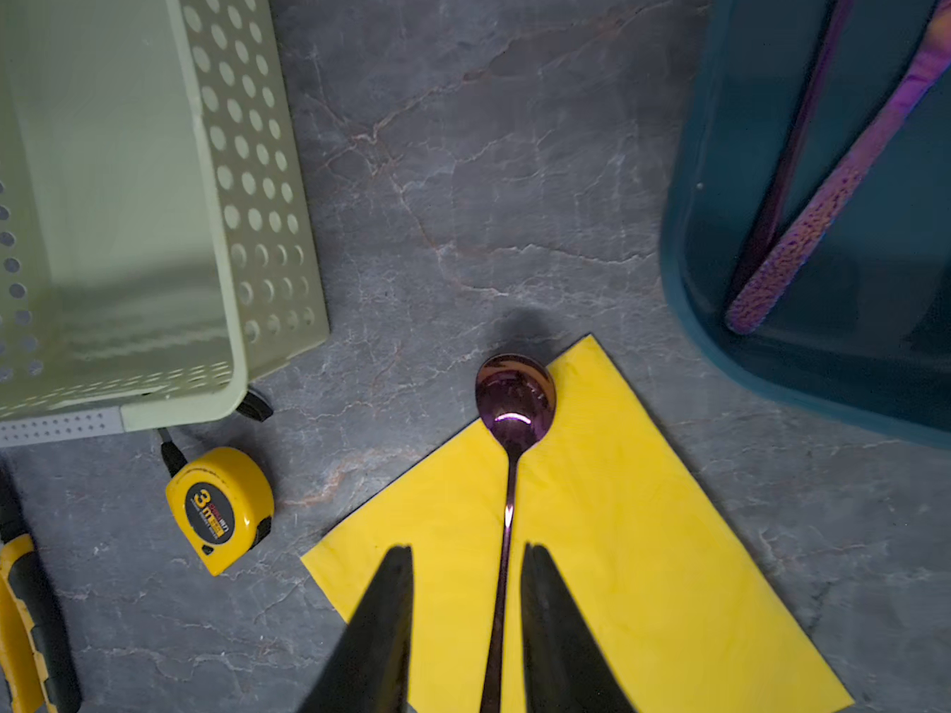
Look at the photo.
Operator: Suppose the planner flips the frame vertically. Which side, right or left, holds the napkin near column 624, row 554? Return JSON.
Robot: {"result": "right"}
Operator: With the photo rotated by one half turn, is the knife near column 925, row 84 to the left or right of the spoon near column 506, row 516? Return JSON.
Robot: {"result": "left"}
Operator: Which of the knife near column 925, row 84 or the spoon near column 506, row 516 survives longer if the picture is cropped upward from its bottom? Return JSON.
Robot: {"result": "the knife"}
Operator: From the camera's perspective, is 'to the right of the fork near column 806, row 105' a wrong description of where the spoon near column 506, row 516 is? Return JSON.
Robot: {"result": "yes"}
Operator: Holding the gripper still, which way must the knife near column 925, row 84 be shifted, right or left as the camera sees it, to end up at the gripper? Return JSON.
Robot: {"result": "left"}
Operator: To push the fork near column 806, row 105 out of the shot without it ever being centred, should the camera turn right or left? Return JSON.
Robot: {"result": "left"}
